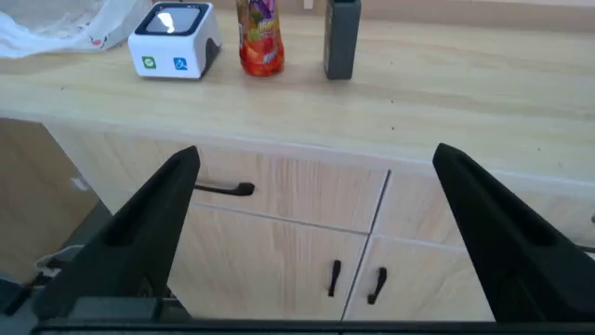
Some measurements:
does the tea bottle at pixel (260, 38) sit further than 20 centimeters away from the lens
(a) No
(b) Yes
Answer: (b) Yes
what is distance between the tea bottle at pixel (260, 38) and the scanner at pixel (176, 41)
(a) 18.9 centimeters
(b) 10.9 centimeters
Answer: (b) 10.9 centimeters
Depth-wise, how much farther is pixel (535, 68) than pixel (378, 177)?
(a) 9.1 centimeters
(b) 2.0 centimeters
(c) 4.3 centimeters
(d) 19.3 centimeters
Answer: (a) 9.1 centimeters
